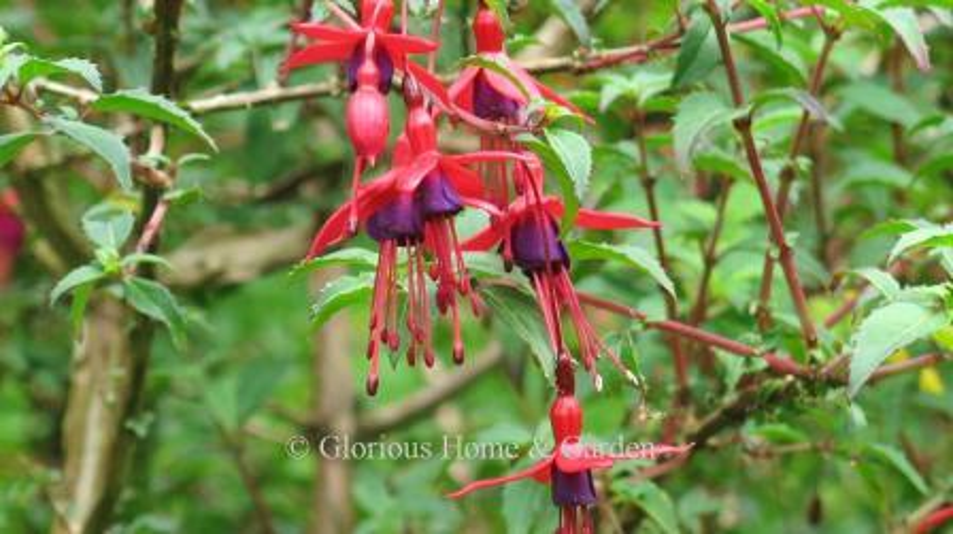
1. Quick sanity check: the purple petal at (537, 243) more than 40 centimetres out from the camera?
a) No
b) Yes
b)
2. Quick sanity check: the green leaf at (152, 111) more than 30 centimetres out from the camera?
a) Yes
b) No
a)
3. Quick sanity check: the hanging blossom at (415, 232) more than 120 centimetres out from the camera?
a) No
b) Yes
a)
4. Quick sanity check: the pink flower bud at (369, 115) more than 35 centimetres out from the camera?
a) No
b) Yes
b)
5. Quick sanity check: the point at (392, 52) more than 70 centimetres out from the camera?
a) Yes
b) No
b)
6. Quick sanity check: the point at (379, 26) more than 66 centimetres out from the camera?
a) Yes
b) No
b)
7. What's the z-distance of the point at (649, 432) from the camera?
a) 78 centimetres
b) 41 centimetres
a)
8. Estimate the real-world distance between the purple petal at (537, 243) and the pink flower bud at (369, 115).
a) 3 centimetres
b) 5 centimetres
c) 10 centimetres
b)
